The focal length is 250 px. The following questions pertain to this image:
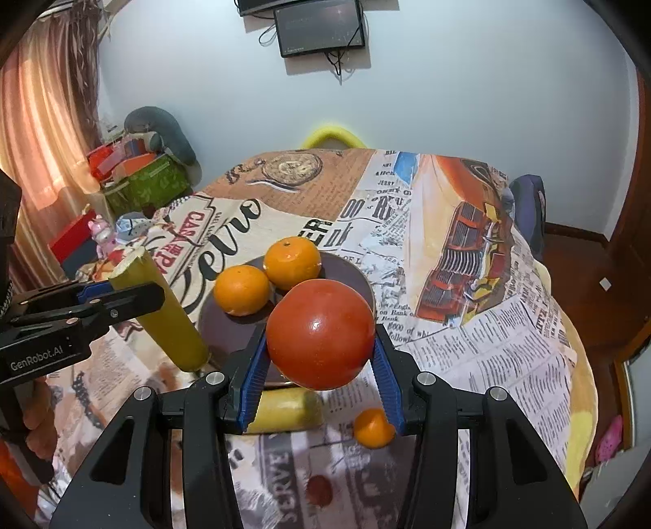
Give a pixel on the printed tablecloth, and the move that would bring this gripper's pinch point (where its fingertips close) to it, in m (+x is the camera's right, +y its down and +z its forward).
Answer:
(488, 346), offset (0.169, 0.040, 0.072)

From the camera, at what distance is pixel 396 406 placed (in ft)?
0.22

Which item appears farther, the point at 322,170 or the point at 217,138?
the point at 217,138

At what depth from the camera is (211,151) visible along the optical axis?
1.34 metres

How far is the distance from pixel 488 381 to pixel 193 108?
5.607 ft

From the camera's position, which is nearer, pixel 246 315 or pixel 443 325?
pixel 443 325

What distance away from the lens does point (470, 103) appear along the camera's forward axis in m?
0.85

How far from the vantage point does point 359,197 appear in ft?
1.44

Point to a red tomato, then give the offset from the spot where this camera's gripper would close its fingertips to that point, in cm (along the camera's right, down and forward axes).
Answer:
(322, 326), offset (0.0, -1.6, -3.9)

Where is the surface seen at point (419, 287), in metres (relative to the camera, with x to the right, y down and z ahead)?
(0.117, 0.020, 0.273)

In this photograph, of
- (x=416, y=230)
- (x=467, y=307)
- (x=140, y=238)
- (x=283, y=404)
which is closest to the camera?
(x=283, y=404)

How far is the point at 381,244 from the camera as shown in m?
0.34

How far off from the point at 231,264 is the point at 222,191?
0.752 feet

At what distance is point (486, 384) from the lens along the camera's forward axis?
0.575ft

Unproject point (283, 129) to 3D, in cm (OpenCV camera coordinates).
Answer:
(-18.5, -74.8, 118.8)

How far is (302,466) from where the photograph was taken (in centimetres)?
15.7

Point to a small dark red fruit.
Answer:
(320, 490)

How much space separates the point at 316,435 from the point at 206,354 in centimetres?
11.5

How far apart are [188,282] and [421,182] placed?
0.43 m

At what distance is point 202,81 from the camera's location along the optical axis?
1028 millimetres
